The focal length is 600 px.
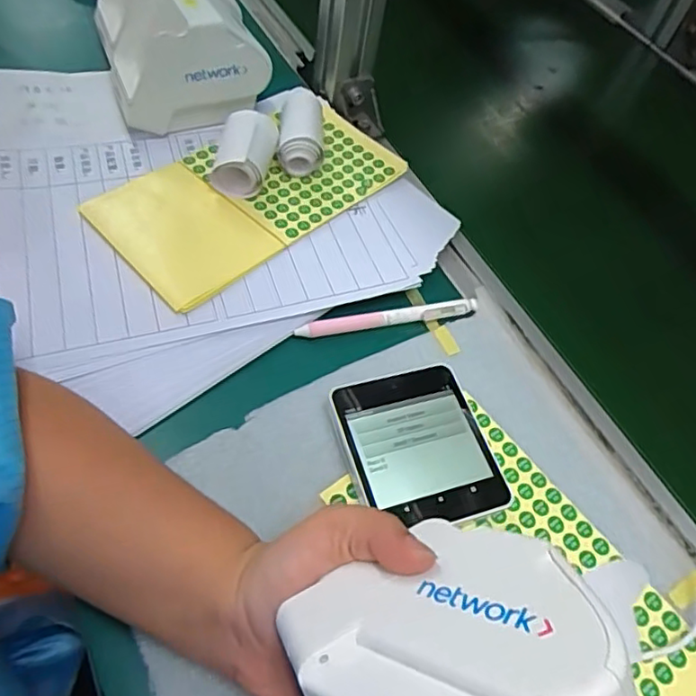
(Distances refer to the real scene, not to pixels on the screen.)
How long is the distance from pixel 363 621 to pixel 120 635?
152 mm

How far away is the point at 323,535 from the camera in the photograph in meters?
0.254

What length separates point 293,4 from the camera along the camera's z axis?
3.564ft

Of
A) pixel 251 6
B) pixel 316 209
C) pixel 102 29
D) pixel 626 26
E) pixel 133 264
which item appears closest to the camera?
pixel 133 264

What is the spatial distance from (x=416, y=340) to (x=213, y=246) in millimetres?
161

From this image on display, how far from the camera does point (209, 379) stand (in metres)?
0.380

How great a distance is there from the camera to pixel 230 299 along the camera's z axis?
0.405 meters

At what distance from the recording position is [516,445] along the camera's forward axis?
1.258 feet

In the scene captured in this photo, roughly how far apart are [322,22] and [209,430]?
0.348 meters

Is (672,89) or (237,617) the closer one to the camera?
(237,617)

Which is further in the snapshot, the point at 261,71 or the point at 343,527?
the point at 261,71

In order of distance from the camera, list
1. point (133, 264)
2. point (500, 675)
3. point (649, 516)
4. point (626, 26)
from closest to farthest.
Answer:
point (500, 675) → point (649, 516) → point (133, 264) → point (626, 26)

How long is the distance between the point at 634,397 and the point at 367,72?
1.782 feet

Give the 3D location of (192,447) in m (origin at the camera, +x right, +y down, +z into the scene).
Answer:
(-0.092, 0.058, 0.354)

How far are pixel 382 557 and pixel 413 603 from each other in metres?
0.022

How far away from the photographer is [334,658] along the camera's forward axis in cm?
22.0

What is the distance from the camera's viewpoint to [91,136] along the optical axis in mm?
479

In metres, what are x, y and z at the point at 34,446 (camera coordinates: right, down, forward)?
(-0.148, 0.046, 0.281)

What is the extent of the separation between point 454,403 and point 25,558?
243 mm

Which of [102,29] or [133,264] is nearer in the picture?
[133,264]

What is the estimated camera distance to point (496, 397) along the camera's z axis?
0.404 metres

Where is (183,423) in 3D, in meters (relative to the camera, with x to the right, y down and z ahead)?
(-0.100, 0.046, 0.363)

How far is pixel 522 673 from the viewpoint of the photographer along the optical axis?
19.2 centimetres
